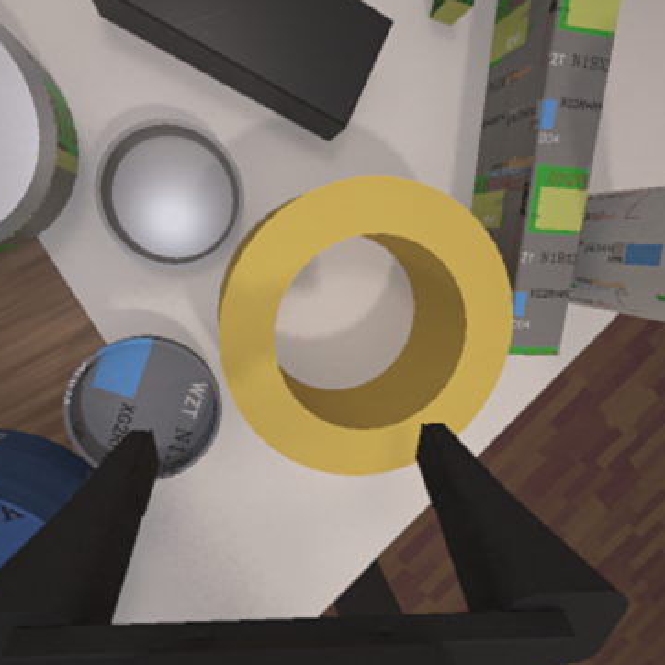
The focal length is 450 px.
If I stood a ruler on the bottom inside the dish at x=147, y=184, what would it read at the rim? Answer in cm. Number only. 1
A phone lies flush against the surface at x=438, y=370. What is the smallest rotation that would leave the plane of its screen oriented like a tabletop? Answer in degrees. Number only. 90
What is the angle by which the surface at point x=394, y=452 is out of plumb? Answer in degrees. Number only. 90
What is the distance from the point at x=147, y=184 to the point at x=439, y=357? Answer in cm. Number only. 14
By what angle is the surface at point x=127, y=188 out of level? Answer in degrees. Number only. 0
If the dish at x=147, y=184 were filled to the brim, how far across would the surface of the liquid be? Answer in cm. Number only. 5
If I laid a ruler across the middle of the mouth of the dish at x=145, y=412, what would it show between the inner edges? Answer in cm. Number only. 6
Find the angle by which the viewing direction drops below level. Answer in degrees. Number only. 71
